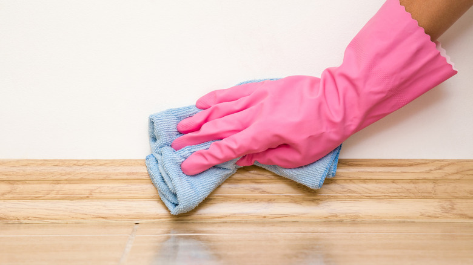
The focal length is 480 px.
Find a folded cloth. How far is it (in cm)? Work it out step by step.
Position in the image: (215, 175)
Endpoints: (146, 159), (333, 175)
Size in pixels = sqrt((333 - 146)^2 + (175 - 159)^2) = 188 px
Physical size ≈ 18.0 cm
Distance = focal length * physical size / size in pixels = 480 * 18.0 / 188 = 46.0 cm
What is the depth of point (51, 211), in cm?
46.9
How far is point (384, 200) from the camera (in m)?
0.49
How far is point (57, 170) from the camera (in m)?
0.48
